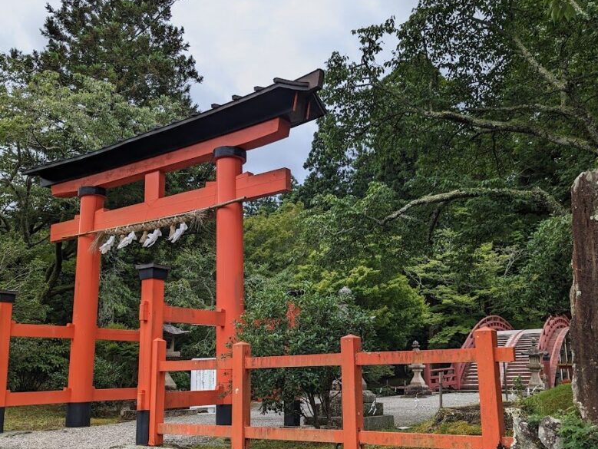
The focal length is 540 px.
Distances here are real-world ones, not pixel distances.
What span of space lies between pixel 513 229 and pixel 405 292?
6671 millimetres

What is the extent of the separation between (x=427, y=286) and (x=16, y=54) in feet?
59.0

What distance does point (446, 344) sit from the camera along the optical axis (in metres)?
24.0

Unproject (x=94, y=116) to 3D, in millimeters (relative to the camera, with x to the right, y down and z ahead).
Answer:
(-5953, -3149, 16112)

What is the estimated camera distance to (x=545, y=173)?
45.7 ft

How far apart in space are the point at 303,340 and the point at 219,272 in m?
2.34

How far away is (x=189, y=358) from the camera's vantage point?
16.2 m

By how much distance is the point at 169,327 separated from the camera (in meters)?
13.7

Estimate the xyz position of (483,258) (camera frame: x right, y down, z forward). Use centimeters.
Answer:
(752, 138, 2207)

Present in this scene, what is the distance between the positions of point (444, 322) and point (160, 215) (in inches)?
694

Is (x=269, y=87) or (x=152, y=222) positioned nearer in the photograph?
(x=269, y=87)

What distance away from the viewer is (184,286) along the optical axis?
14794mm

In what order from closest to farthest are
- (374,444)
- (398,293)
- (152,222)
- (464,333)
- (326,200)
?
1. (374,444)
2. (152,222)
3. (326,200)
4. (398,293)
5. (464,333)

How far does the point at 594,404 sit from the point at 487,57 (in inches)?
403

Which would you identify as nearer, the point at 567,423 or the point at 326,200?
the point at 567,423

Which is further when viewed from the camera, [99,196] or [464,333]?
[464,333]

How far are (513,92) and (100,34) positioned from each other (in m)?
15.8

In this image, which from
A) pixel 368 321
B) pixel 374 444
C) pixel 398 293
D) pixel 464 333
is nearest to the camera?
pixel 374 444

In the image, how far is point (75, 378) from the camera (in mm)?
9571

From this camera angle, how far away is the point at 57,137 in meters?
15.0

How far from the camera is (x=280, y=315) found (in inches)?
265

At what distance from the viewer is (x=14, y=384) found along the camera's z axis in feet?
42.5

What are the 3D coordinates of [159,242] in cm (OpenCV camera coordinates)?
(-413, 55, 1620)
